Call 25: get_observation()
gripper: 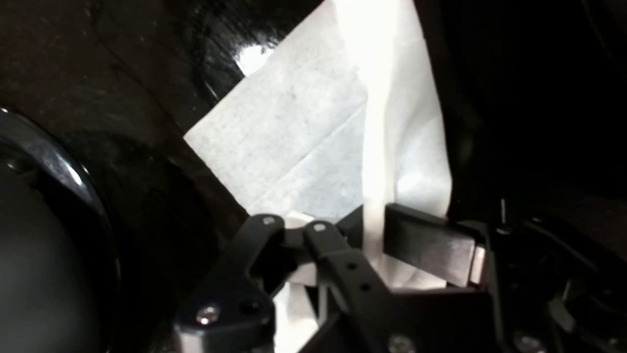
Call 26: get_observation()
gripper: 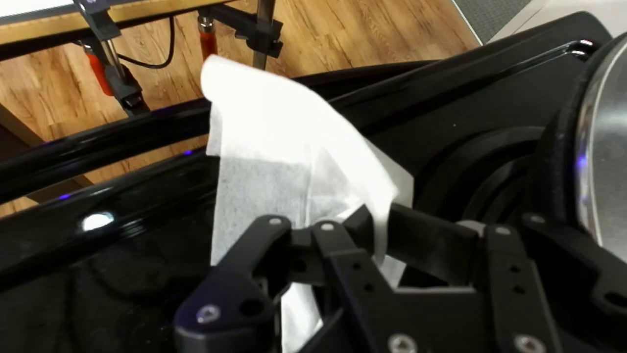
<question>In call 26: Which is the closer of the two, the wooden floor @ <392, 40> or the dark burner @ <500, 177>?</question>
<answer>The dark burner is closest.</answer>
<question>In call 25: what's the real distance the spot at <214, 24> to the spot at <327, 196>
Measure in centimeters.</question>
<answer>roughly 9.5 cm</answer>
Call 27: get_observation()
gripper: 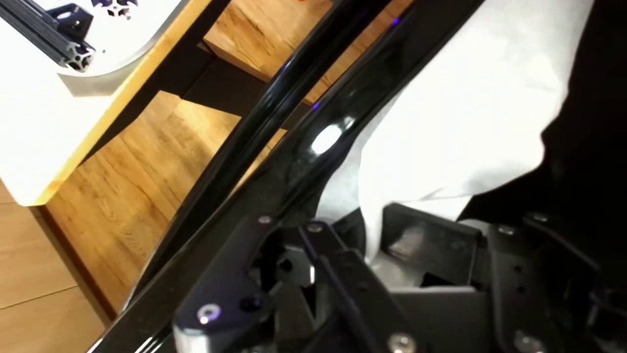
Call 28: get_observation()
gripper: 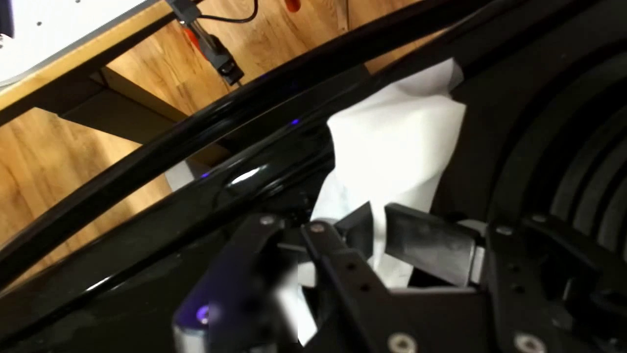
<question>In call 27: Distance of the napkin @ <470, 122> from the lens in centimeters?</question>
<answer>Maybe 14.5 cm.</answer>
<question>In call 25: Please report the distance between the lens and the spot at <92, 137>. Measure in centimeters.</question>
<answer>Looks like 17.6 cm.</answer>
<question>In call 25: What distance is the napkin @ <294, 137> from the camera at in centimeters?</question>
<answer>Roughly 16.6 cm.</answer>
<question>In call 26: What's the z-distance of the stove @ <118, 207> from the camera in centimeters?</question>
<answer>Around 16.2 cm.</answer>
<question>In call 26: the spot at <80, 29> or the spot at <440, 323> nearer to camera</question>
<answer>Pretty sure it's the spot at <440, 323>.</answer>
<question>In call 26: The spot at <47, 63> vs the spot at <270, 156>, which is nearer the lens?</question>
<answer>The closer one is the spot at <270, 156>.</answer>
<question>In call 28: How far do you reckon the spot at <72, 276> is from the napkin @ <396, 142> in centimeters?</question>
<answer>About 18.2 cm, straight-line.</answer>
